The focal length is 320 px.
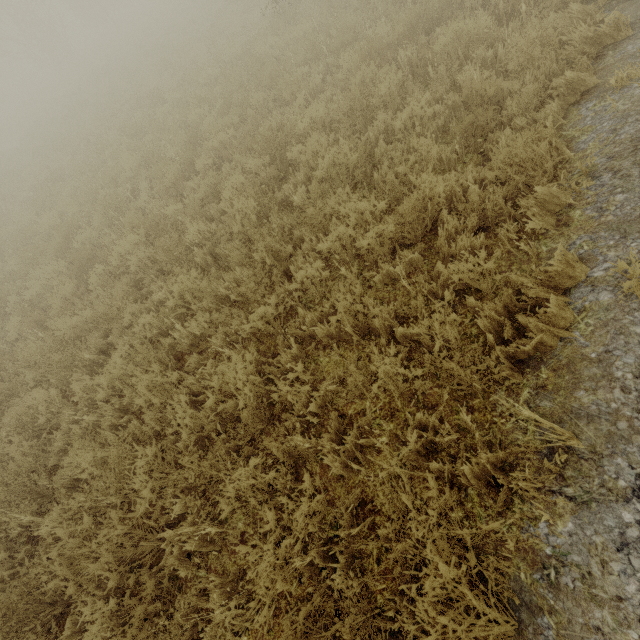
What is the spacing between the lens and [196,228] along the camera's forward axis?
17.4ft

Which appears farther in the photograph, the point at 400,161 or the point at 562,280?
the point at 400,161

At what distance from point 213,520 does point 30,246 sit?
8640 mm

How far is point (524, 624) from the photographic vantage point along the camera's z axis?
1831 millimetres

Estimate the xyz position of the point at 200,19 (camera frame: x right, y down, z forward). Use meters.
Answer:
(-6.67, -16.77, 17.86)

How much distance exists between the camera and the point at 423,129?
4586 millimetres

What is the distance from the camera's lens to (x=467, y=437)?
265 cm

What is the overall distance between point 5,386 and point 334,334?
561 cm

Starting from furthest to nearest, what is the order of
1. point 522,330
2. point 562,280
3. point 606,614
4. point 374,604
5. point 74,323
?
point 74,323, point 522,330, point 562,280, point 374,604, point 606,614

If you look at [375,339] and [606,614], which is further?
[375,339]

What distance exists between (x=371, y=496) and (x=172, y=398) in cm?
262

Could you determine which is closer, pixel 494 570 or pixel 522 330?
pixel 494 570

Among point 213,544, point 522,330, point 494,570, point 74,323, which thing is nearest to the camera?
point 494,570

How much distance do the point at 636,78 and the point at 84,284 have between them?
909 centimetres

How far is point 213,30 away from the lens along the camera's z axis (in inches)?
509

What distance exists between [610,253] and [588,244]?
0.72 ft

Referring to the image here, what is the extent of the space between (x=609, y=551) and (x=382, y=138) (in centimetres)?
525

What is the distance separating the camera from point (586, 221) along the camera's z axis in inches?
112

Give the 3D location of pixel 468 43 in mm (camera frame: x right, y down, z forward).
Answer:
(2377, -4425, 5121)

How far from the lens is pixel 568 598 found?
5.67 ft

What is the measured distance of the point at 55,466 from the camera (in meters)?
4.46

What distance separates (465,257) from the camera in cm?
317

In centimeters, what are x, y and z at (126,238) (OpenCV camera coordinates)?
(-385, -162, 638)
